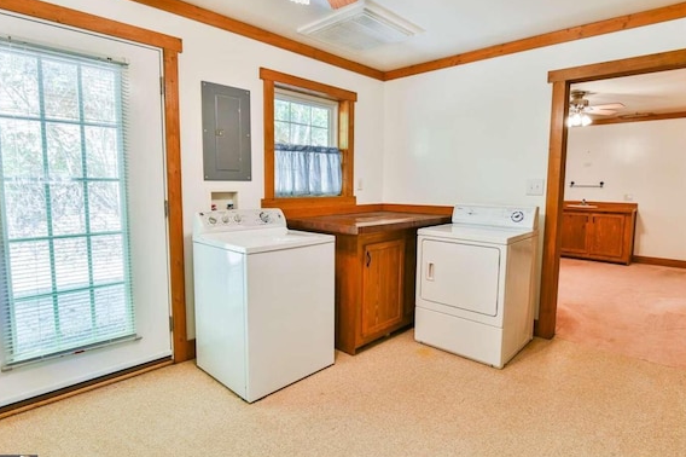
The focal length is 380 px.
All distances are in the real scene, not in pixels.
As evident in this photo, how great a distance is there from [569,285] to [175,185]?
4618mm

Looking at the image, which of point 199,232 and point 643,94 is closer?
point 199,232

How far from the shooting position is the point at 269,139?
300cm

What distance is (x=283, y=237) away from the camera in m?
2.58

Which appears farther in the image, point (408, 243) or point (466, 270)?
point (408, 243)

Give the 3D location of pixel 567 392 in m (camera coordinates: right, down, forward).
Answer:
(1.35, 0.99, 2.27)

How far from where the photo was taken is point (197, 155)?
2.63 meters

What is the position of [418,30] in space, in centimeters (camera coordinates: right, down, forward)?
(57, -150, 284)

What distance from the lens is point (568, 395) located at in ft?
7.33

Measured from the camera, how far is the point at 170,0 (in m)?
2.42

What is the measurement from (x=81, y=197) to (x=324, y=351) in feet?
5.72

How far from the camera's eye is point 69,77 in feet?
6.92

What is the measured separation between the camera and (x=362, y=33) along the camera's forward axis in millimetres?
2766

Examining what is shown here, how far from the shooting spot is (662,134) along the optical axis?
564cm

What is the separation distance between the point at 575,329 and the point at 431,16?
2.83m

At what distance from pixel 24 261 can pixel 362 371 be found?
2.05 meters

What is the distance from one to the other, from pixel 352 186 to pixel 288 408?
2231 mm

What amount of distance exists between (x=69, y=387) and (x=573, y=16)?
4.04m

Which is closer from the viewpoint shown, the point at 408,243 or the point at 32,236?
the point at 32,236

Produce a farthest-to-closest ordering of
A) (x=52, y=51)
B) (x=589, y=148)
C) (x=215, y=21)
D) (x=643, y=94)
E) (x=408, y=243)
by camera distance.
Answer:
1. (x=589, y=148)
2. (x=643, y=94)
3. (x=408, y=243)
4. (x=215, y=21)
5. (x=52, y=51)

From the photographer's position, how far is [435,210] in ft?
12.1

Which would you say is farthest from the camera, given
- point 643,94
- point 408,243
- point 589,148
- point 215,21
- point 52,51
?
point 589,148

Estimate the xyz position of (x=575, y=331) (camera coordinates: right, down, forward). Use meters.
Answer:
(1.99, 0.88, 3.22)
